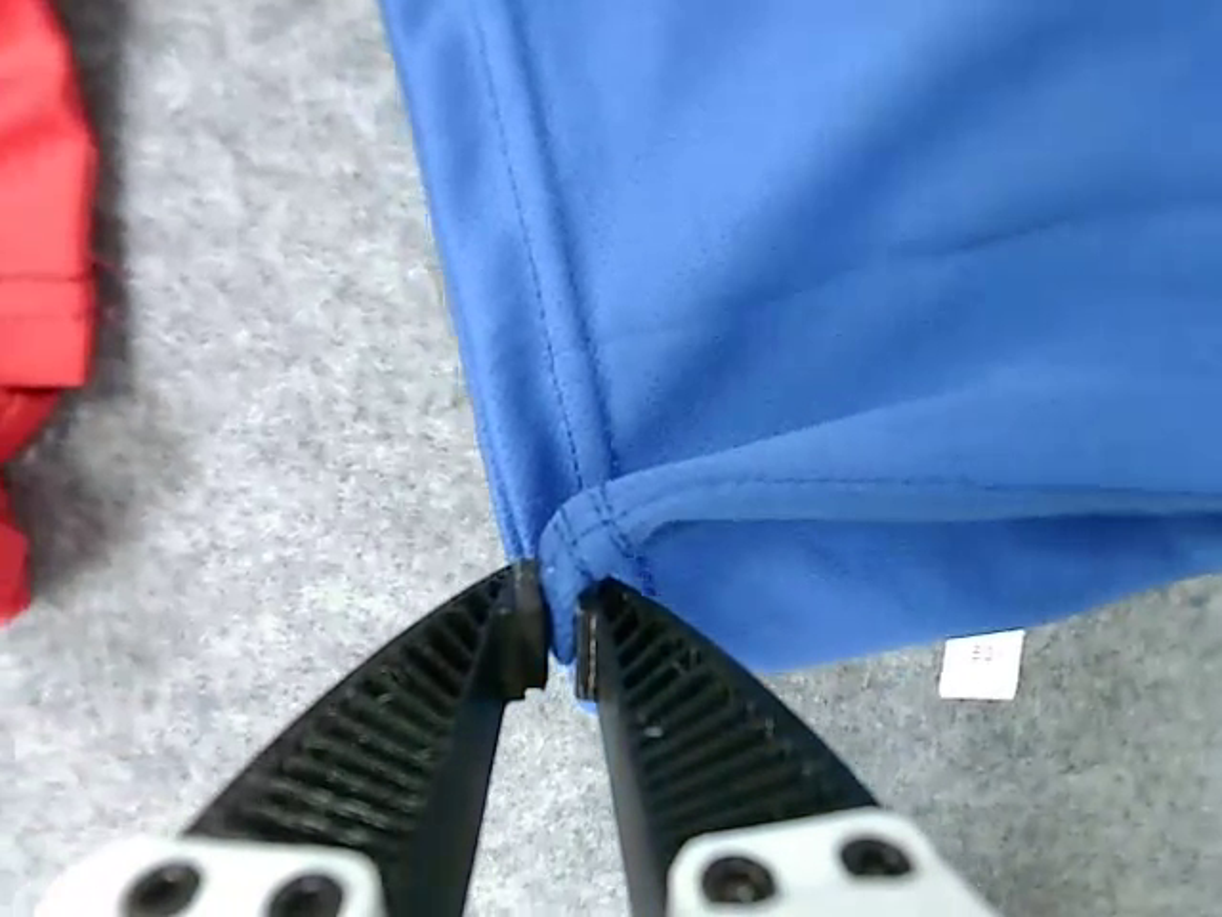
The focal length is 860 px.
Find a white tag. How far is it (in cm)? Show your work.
Pixel: (982, 665)
Edges: (941, 661), (1019, 665)
Size in pixels = sqrt((1019 - 941)**2 + (665 - 661)**2) = 78 px
True size ~ 1.4 cm
Depth = focal length * true size / size in pixels = 860 * 1.4 / 78 = 15.4 cm
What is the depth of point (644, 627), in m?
0.113
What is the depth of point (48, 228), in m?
0.140
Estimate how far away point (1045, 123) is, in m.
0.133
